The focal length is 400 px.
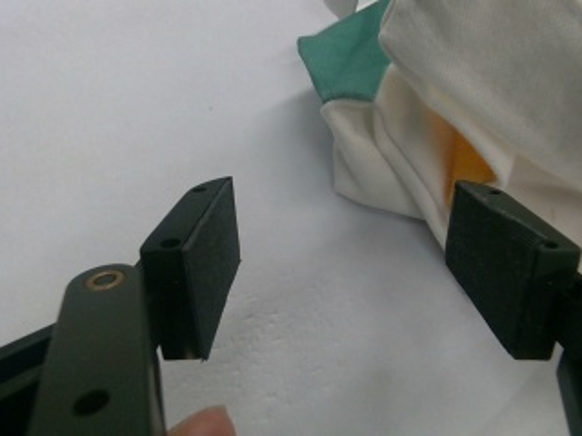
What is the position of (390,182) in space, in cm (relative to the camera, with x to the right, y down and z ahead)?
(3.9, -1.4, 15.1)

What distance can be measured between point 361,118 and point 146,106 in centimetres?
10.1

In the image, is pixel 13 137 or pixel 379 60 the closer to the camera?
pixel 379 60

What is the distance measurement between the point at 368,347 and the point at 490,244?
2.57 inches

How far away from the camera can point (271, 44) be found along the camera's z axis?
212mm

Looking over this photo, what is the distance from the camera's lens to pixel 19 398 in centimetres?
6.4

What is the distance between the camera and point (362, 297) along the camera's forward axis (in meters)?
0.144

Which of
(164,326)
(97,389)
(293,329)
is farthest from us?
(293,329)

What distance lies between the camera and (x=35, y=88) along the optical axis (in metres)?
0.180

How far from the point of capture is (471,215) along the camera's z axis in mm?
93

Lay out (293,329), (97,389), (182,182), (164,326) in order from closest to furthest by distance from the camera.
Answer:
1. (97,389)
2. (164,326)
3. (293,329)
4. (182,182)

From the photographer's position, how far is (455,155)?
0.422ft

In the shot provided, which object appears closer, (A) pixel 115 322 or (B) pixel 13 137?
(A) pixel 115 322

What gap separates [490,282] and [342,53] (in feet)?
0.341

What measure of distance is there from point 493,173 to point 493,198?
2.4 centimetres

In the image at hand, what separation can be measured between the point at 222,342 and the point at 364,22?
135 mm

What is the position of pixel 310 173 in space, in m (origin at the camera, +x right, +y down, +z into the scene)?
(0.009, -0.019, 0.170)

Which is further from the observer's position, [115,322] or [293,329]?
[293,329]

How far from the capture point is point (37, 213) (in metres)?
0.149

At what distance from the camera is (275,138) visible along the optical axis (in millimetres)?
179

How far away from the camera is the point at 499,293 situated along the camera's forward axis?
0.082 m

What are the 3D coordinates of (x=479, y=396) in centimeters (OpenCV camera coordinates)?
(6.4, 6.1, 13.0)

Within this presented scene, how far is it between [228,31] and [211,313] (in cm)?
17.5
